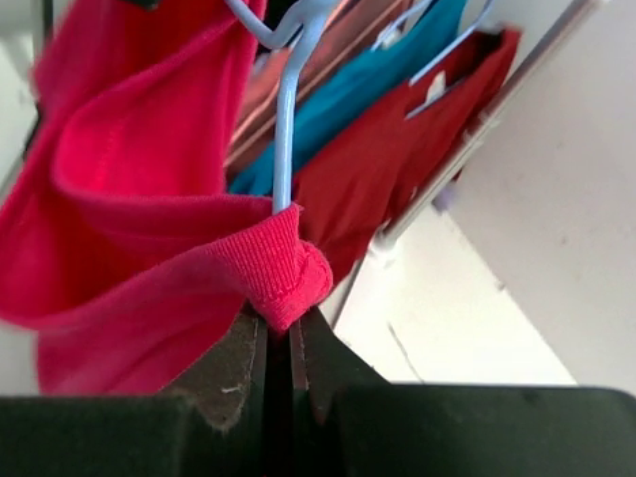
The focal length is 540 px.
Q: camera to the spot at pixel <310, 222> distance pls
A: 20.2 in
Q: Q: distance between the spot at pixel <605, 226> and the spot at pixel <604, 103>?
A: 5.9 in
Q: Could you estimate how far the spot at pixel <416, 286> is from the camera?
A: 30.4 in
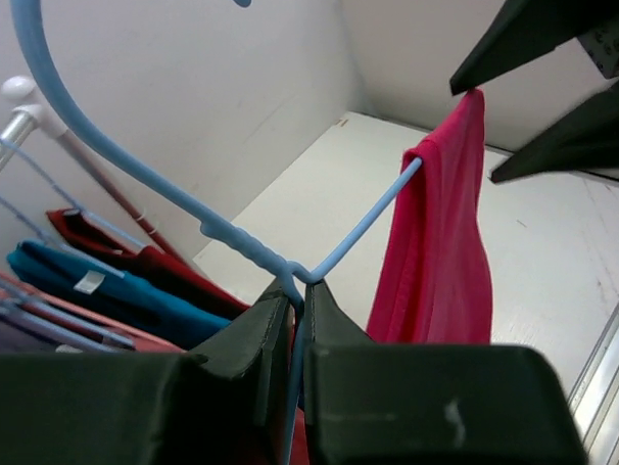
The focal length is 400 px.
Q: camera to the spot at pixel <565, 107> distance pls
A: 28.1 in
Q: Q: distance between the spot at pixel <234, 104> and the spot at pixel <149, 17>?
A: 8.5 in
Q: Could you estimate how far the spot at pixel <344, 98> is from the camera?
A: 40.1 in
